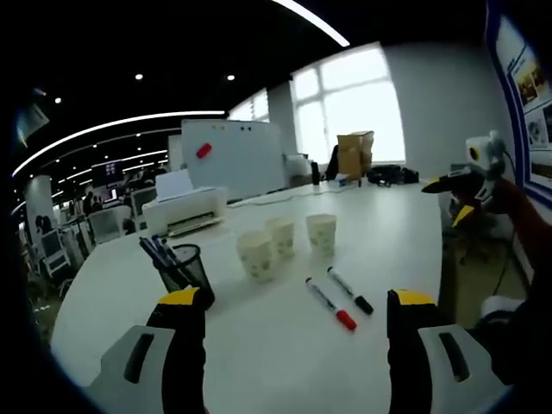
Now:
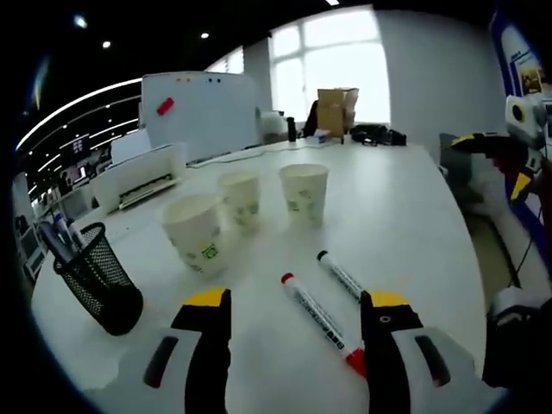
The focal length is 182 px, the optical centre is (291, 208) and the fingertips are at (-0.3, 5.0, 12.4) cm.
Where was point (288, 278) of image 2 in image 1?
[308, 280]
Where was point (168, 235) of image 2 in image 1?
[240, 255]
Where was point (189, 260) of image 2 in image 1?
[252, 270]
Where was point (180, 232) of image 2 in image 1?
[253, 253]
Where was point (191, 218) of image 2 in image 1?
[259, 245]
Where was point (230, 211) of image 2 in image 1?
[275, 244]
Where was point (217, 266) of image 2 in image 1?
[269, 274]
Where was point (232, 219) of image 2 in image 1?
[276, 249]
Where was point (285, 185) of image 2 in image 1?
[309, 228]
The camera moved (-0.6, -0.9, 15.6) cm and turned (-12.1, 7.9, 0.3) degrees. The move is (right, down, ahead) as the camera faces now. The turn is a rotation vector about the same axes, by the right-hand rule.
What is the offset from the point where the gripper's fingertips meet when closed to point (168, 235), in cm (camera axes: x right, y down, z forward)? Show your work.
In image 1: (240, 255)
Lens distortion: too large to triangulate
Depth by eye ≈ 14.9 cm
Right of the camera ≈ -12.2 cm
Down from the camera ≈ 2.8 cm
Offset = (right, down, depth) − fingertips = (-12.2, 2.8, 14.9) − (-0.3, 5.0, 12.4) = (-11.9, -2.2, 2.5) cm
Between the fingers? no
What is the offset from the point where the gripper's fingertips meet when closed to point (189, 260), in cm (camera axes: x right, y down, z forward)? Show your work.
In image 1: (252, 270)
Lens distortion: too large to triangulate
Depth by eye ≈ 16.5 cm
Right of the camera ≈ -10.8 cm
Down from the camera ≈ 5.6 cm
Offset = (right, down, depth) − fingertips = (-10.8, 5.6, 16.5) − (-0.3, 5.0, 12.4) = (-10.5, 0.6, 4.1) cm
Between the fingers? no
